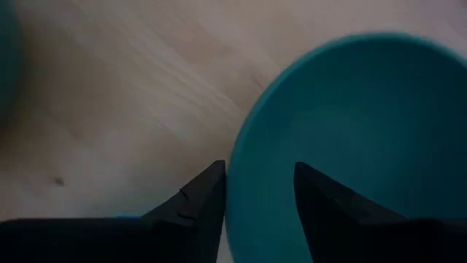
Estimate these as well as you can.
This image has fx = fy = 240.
How should I move — left/right, up/down — so the gripper aims at the teal bowl at column 10, row 37, in centimetres? Reply in plain English. Answer: The in-plane displacement between the gripper axis and the teal bowl at column 10, row 37 amounts to 14.6 cm to the left and 5.9 cm up.
What's the forward offset of the teal bowl at column 10, row 37 from the fingertips along the tool axis, in centimetres? Reply in plain English. Answer: To be level with the teal bowl at column 10, row 37, the gripper must still advance 5.7 cm.
